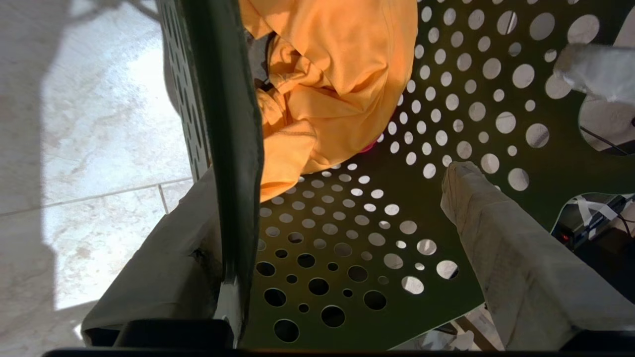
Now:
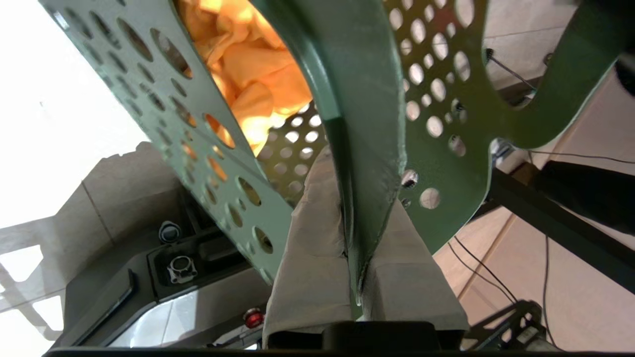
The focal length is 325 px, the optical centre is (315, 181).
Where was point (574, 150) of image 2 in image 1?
out of view
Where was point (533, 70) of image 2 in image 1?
[620, 133]
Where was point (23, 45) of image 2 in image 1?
[156, 137]
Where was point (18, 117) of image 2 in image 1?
[139, 198]
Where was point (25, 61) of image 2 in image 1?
[154, 150]
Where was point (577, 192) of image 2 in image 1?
out of view
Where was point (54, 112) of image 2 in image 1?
[168, 192]
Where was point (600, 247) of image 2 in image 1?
out of view
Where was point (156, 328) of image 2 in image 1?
out of view
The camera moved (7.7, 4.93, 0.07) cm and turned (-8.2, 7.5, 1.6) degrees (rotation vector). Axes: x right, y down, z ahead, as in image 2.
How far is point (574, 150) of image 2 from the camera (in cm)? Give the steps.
Same point in image 1: out of view, so can't triangulate
Estimated depth ≈ 126.6 cm
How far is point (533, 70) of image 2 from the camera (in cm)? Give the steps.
Same point in image 1: (620, 133)
Lens distortion: too large to triangulate
Estimated depth ≈ 100.2 cm
